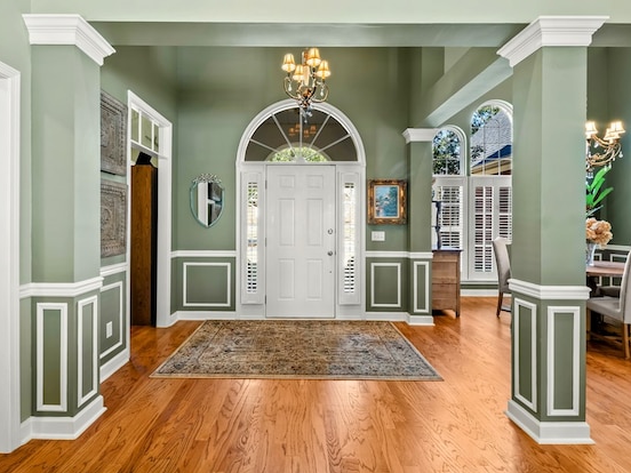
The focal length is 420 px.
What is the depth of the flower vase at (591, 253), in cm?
459.8
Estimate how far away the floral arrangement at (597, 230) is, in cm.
448.0
